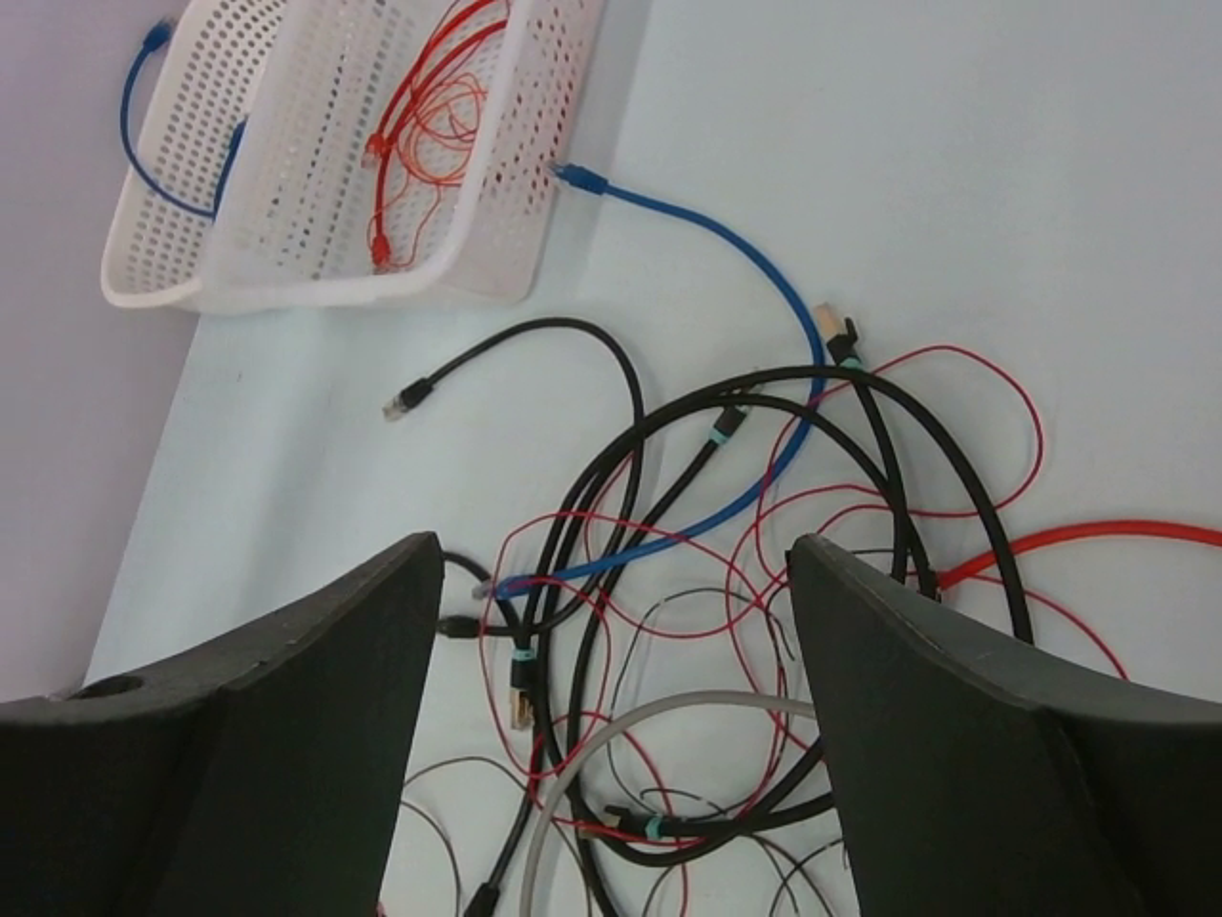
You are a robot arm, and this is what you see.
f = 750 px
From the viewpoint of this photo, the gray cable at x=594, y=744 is 36.8 centimetres away.
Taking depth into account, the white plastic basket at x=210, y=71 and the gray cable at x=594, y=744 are 76.4 centimetres apart.
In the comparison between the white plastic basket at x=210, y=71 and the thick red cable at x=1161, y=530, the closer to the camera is the thick red cable.
